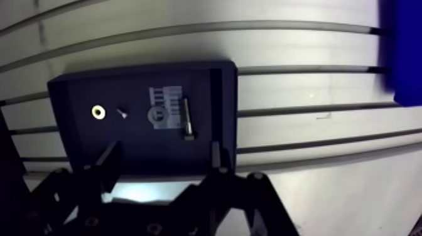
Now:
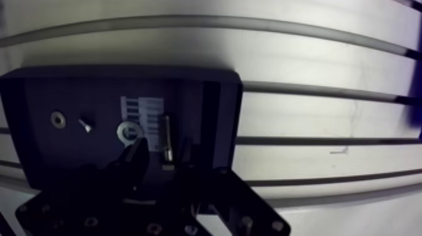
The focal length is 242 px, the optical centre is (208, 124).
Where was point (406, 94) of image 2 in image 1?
[375, 64]
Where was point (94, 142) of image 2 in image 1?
[129, 126]
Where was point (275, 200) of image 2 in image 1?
[278, 163]
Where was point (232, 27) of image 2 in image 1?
[225, 29]
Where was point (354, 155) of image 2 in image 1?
[338, 119]
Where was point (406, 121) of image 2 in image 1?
[380, 87]
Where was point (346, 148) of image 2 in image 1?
[329, 114]
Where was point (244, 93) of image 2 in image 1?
[241, 75]
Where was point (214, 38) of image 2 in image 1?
[214, 38]
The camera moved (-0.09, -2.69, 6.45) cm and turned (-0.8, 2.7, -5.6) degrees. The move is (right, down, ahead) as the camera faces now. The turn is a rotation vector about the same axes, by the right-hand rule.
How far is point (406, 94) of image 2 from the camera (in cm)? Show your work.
Match in image 1: (375, 64)
Lens distortion: too large to triangulate
Depth by eye ≈ 18.8 cm
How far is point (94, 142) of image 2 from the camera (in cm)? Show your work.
Match in image 1: (129, 126)
Lens distortion: too large to triangulate
Depth by eye ≈ 20.3 cm
